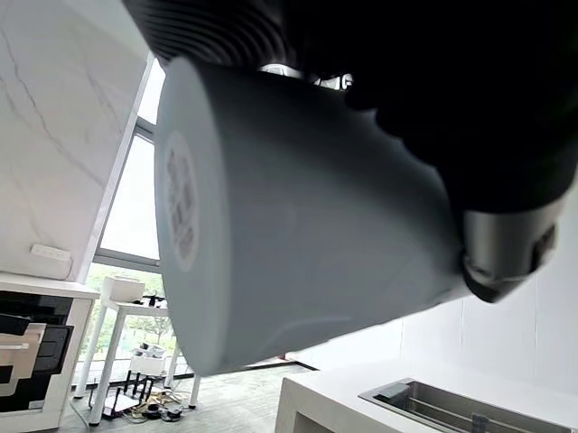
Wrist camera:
Compute the norm of the vector from the point at (323, 179) to the point at (372, 394). Give it in centimetres. Roughly is fine. Answer in JSON.
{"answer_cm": 76}
As seen in the photo, which lies farther from the camera: the point at (372, 394) or the point at (10, 344)? Answer in JSON.
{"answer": "point at (10, 344)"}
What's the depth to the point at (292, 404)? Give it in centimetres. Roughly is fine. Answer in JSON.
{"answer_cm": 65}
What depth would a depth sensor at the camera report for the point at (479, 404)? Give it in centimetres. Roughly is fine. Answer in JSON.
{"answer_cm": 78}
Which is closer to where the photo was taken from, the point at (355, 135) or the point at (81, 160)? Answer in JSON.
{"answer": "point at (355, 135)"}
